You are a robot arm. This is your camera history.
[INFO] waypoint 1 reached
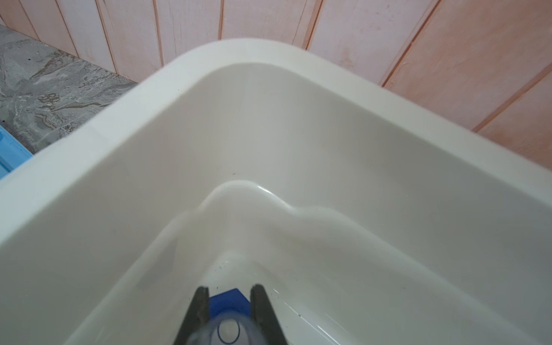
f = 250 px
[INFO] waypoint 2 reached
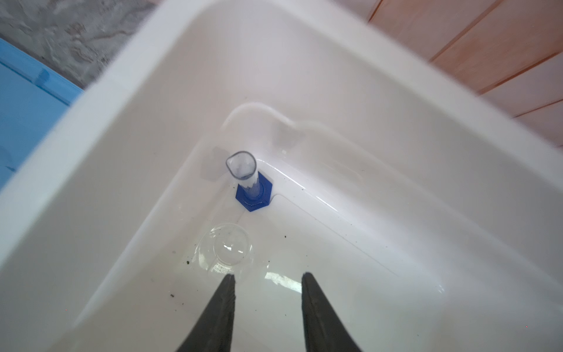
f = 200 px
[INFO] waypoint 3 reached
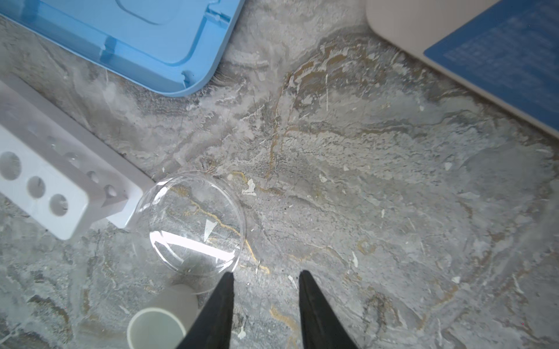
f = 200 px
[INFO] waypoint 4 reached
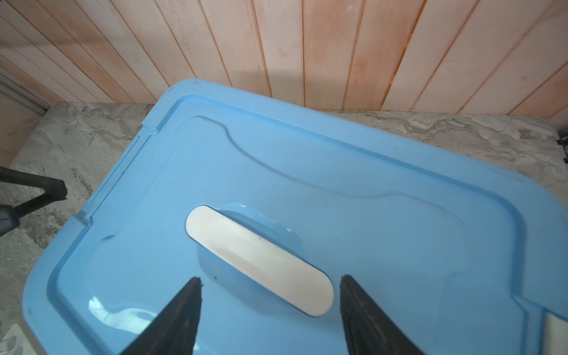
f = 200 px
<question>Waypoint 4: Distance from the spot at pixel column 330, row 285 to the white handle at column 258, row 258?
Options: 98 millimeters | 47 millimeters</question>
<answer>47 millimeters</answer>
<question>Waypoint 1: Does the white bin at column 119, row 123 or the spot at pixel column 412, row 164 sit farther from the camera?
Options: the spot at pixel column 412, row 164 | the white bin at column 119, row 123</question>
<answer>the spot at pixel column 412, row 164</answer>
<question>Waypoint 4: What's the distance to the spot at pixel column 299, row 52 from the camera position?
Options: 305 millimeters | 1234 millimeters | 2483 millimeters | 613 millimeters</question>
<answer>305 millimeters</answer>
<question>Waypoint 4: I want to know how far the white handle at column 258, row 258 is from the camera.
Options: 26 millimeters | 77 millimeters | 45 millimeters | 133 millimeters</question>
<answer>133 millimeters</answer>
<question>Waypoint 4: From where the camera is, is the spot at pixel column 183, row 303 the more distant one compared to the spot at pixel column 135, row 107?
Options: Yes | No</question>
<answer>No</answer>
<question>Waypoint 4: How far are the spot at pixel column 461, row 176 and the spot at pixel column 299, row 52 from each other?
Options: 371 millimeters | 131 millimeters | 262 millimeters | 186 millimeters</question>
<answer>262 millimeters</answer>
